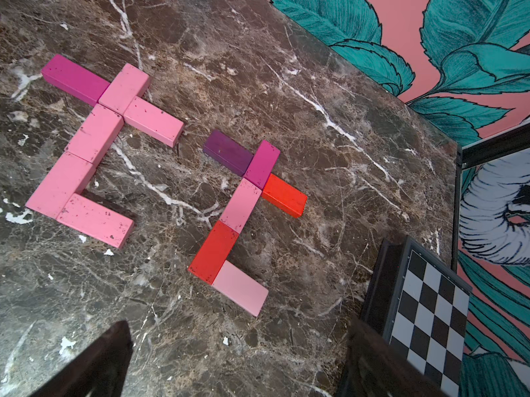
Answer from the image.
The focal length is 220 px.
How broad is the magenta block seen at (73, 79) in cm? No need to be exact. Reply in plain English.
The real width of the magenta block seen at (73, 79) is roughly 3 cm.
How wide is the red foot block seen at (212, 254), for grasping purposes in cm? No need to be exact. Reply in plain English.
In reality, the red foot block seen at (212, 254) is 3 cm wide.
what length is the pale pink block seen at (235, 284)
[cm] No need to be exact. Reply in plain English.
The actual length of the pale pink block seen at (235, 284) is close to 6 cm.
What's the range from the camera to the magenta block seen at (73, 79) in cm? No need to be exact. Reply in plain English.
Seen from the camera, the magenta block seen at (73, 79) lies at a depth of 24 cm.
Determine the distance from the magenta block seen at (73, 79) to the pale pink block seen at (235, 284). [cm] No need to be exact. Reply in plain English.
A straight line from the magenta block seen at (73, 79) to the pale pink block seen at (235, 284) would be 27 cm long.
